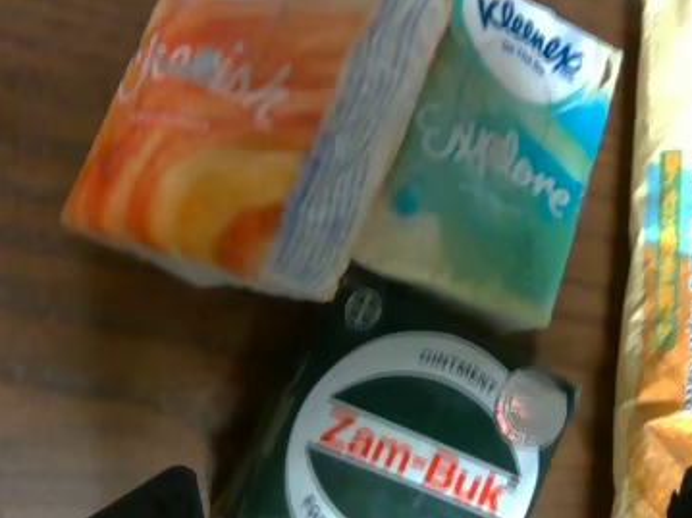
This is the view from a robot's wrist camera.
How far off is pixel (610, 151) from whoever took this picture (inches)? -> 6.8
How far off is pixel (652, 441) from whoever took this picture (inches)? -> 5.5
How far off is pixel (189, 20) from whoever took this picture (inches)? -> 4.7
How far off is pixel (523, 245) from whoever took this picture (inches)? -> 5.2
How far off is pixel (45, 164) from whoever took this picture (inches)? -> 5.7
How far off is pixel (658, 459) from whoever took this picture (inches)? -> 5.4
